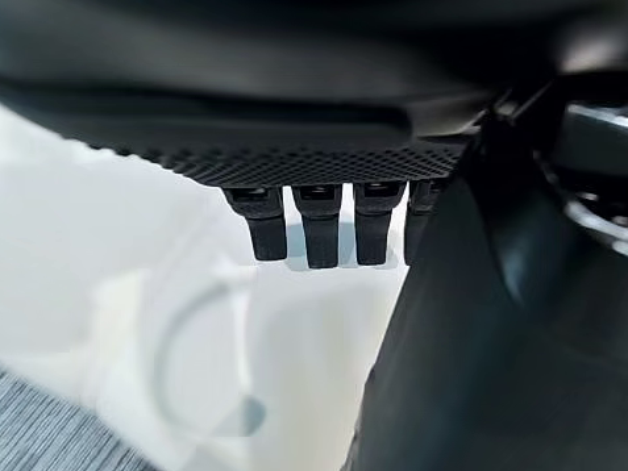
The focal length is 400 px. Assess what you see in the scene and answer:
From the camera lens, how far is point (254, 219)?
0.14 meters

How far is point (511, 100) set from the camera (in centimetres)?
5.9

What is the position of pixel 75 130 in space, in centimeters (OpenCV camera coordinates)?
(-3.9, -1.7, 6.8)

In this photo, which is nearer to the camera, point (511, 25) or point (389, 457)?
point (511, 25)

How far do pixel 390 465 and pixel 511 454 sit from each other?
0.091 ft

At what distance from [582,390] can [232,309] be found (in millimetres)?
191

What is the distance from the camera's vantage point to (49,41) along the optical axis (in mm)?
55

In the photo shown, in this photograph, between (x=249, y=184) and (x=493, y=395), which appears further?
(x=249, y=184)

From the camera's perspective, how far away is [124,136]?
6.9 centimetres

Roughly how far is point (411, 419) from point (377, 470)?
21mm

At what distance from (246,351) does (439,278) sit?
0.586ft

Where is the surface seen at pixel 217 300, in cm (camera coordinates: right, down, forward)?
(-5.2, 3.6, 22.6)

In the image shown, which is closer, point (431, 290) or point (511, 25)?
point (511, 25)

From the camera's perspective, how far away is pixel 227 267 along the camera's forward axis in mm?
224

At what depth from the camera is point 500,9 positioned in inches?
1.82

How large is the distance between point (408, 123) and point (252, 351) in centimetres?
18.9

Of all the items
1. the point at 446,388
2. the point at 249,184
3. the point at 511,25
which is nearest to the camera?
the point at 511,25

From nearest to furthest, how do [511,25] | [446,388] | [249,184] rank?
[511,25] → [446,388] → [249,184]

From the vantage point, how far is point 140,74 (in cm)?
5.8

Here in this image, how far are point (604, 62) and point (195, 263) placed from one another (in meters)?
0.20

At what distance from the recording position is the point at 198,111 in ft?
0.20

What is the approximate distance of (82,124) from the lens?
0.217 ft

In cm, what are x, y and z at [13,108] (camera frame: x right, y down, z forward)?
(-4.8, -2.0, 6.7)
